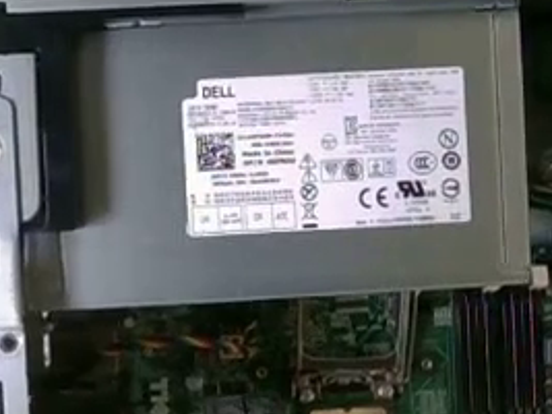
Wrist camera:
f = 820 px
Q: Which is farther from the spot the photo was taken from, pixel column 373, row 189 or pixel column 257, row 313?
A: pixel column 257, row 313
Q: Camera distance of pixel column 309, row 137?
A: 22.5 centimeters
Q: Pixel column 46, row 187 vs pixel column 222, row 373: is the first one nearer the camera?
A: yes
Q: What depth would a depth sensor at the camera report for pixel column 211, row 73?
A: 22.1 centimeters
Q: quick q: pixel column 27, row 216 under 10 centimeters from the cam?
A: no
